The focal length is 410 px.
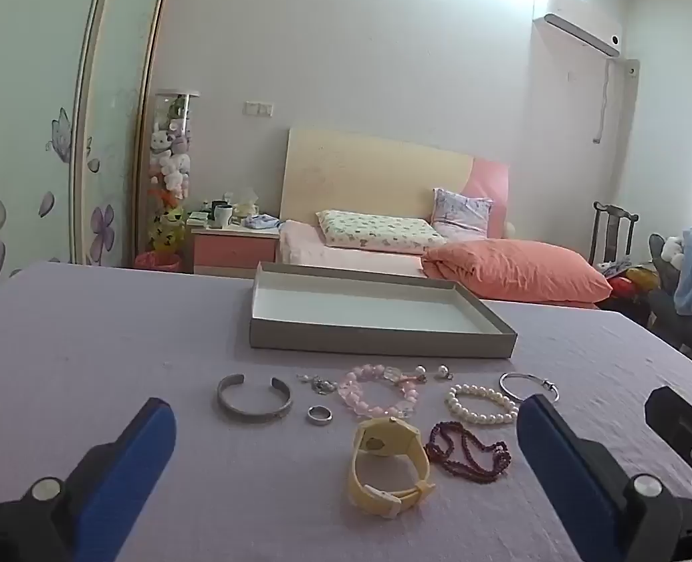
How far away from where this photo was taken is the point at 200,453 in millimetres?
269

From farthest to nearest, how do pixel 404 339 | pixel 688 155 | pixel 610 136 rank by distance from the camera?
1. pixel 610 136
2. pixel 688 155
3. pixel 404 339

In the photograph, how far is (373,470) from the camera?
28.2cm

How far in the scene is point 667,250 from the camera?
175.9 centimetres

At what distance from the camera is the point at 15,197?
925 millimetres

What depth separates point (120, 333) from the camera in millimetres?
405

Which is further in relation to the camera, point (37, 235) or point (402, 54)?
point (402, 54)

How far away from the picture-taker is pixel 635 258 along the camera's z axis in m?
2.54

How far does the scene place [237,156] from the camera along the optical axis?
226.5 centimetres

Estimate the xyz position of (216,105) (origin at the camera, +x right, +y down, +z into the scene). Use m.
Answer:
(-0.749, -1.013, 2.141)

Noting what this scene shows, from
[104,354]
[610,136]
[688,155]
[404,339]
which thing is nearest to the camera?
[104,354]

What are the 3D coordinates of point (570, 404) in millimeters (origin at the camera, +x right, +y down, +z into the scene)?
(253, 139, 399)

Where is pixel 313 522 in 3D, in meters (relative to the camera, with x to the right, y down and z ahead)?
(-0.021, 0.153, 0.228)

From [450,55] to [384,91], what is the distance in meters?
0.53

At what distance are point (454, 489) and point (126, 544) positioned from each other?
228 mm

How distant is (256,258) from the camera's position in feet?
7.00

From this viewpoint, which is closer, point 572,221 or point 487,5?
point 487,5

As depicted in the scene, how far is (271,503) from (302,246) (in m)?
1.76

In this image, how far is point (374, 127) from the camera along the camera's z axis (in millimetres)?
2375

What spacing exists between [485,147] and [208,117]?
5.811 feet

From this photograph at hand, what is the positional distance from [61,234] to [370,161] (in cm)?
172.5

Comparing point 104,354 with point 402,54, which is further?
point 402,54

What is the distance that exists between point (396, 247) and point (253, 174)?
3.128ft
